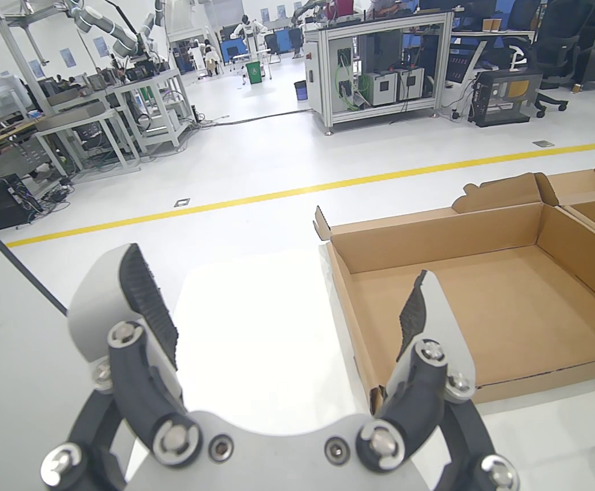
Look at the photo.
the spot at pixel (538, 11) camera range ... 3309 millimetres
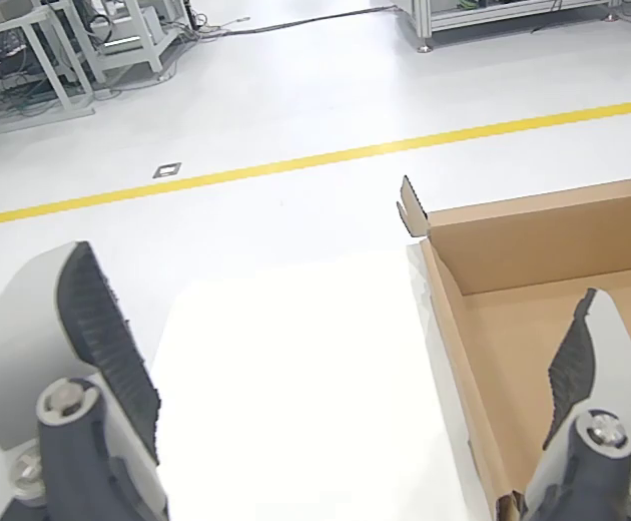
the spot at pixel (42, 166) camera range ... 2696 millimetres
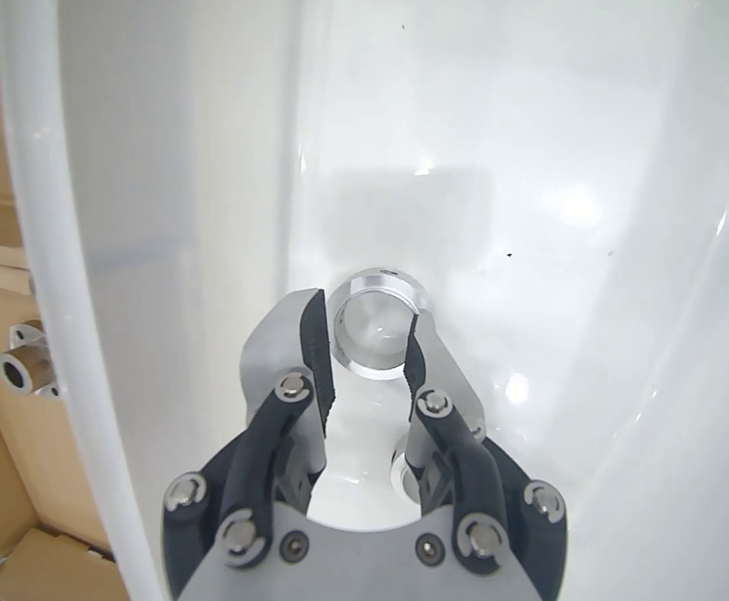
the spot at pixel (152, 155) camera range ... 125 millimetres
